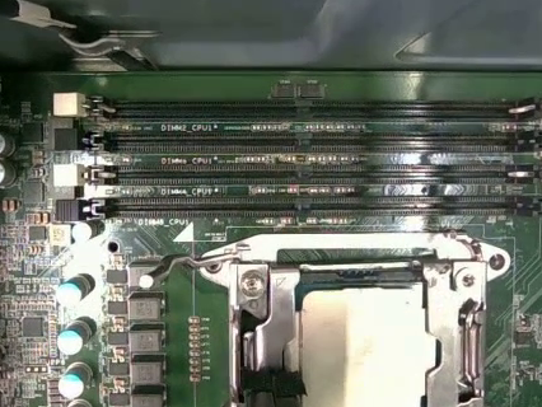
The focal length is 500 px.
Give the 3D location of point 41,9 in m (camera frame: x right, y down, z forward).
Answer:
(-0.054, -0.046, 0.115)

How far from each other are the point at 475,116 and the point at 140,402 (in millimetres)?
143

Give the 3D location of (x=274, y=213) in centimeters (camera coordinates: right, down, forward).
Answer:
(0.1, 0.3, 16.6)

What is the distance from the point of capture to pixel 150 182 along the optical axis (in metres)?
0.161

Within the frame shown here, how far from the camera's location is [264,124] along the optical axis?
6.45 inches

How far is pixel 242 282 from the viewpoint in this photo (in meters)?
0.162

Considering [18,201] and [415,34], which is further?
[18,201]

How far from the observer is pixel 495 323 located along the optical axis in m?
0.175

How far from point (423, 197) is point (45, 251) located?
0.412 feet

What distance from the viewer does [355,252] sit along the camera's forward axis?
167mm

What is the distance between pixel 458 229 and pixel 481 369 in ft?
0.154

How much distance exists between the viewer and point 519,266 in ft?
0.575

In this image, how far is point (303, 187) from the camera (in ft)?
0.545

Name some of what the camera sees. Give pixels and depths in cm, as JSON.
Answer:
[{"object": "cpu", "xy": [363, 351], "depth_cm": 16.3}, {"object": "metal-framed motherboard socket", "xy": [260, 319], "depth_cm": 16.3}]

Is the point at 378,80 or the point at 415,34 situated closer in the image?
the point at 415,34

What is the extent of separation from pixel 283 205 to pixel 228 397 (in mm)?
67

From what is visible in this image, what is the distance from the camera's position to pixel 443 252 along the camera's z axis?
0.555 feet
